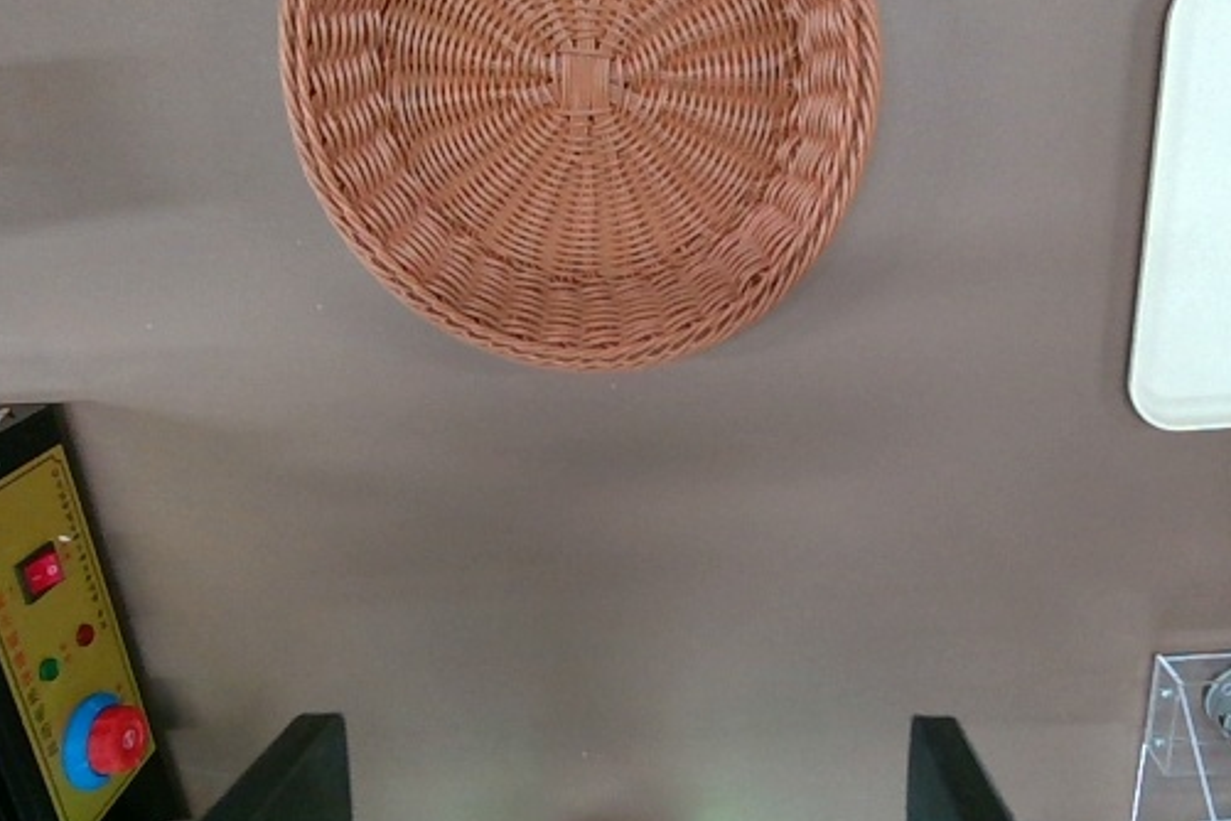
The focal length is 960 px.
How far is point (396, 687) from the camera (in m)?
0.662
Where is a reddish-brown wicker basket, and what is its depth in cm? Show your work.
Location: (583, 45)
Edges: (286, 95), (875, 95)
Size in the image = 875 − 286 = 589 px
Real size ≈ 29.3 cm
Depth = focal length × real size / size in the image = 960 × 29.3 / 589 = 47.8 cm
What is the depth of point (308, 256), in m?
0.551
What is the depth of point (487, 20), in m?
0.498
